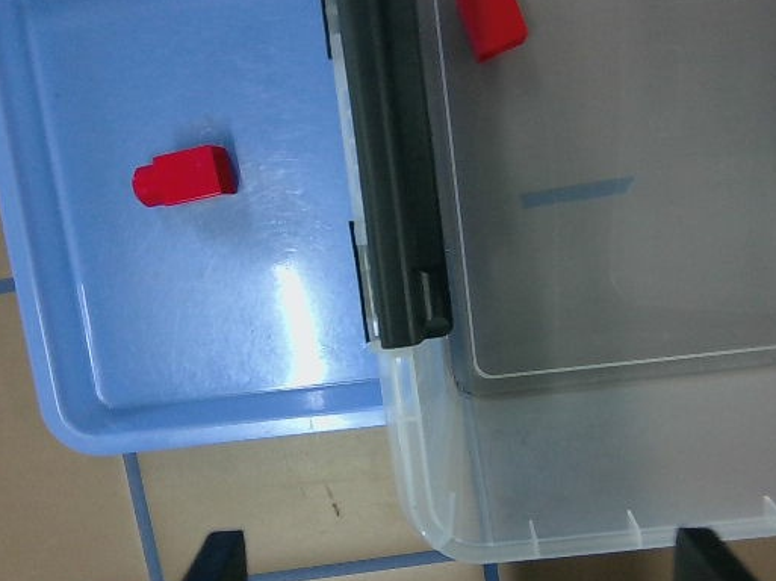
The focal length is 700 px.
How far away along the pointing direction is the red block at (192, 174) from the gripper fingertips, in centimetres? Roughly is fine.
about 29 centimetres
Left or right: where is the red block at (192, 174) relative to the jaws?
left
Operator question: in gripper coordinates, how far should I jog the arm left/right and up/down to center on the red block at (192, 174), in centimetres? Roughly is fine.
15 centimetres left; 10 centimetres up
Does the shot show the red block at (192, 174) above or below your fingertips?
above
